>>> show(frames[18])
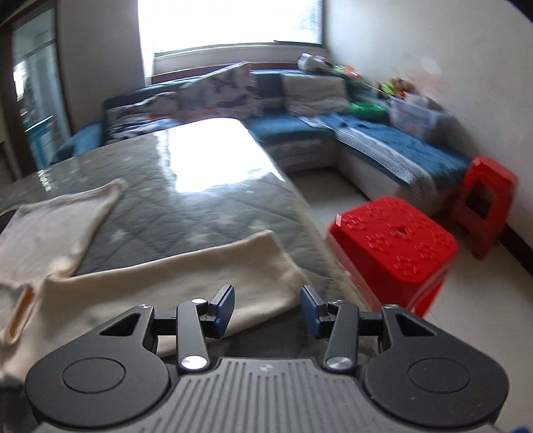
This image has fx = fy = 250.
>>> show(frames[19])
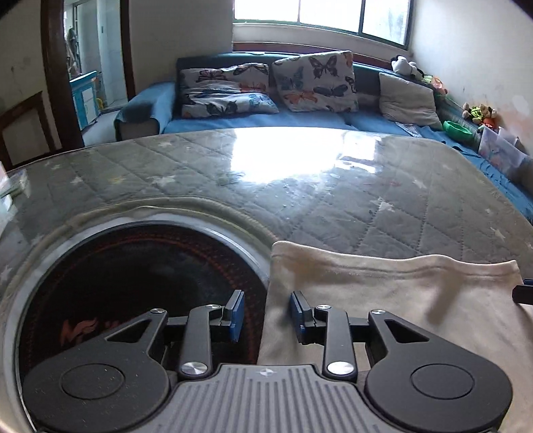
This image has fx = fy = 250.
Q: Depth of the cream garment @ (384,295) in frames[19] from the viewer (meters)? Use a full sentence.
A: The range from the camera to the cream garment @ (384,295) in frames[19] is 0.17 metres.
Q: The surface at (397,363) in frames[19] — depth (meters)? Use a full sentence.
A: The depth of the surface at (397,363) in frames[19] is 0.06 metres.
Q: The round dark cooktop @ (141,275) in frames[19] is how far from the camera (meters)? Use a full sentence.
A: The z-distance from the camera to the round dark cooktop @ (141,275) in frames[19] is 0.18 metres.
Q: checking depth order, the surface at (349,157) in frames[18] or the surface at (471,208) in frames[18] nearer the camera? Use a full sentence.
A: Between the surface at (471,208) in frames[18] and the surface at (349,157) in frames[18], the nearer to the camera turns out to be the surface at (471,208) in frames[18].
